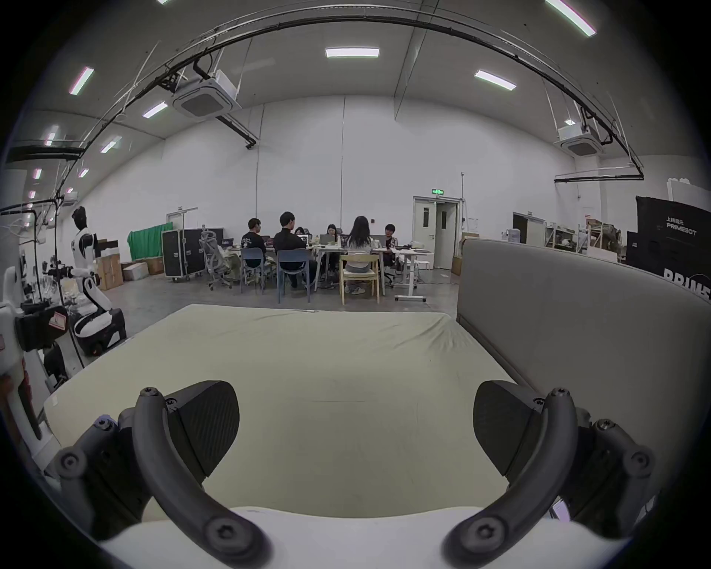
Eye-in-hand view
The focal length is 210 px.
<question>Would you say the point at (x=379, y=415) sits under 0.2 meters away from the camera?
Options: No | Yes</question>
<answer>No</answer>
<question>Depth to the point at (x=403, y=227), please.
Options: 0.57 meters | 5.78 meters | 1.24 meters | 2.68 meters</question>
<answer>5.78 meters</answer>
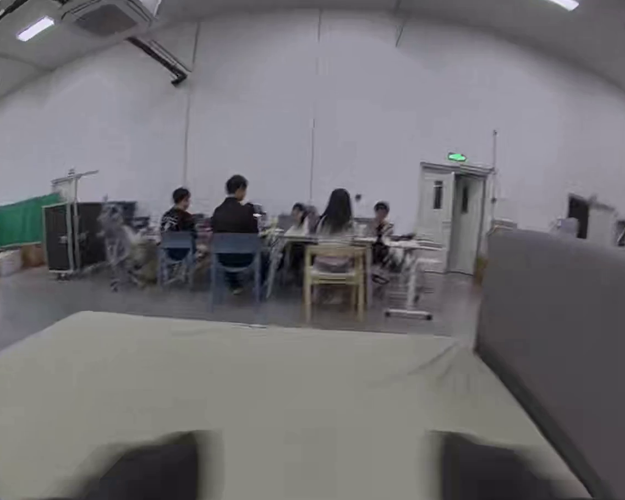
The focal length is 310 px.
<question>Would you say the point at (x=554, y=201) sits under 10 meters away from the camera?
Options: Yes | No</question>
<answer>Yes</answer>
<question>Depth to the point at (x=426, y=362), please.
Options: 1.63 meters | 1.03 meters | 2.58 meters</question>
<answer>1.03 meters</answer>
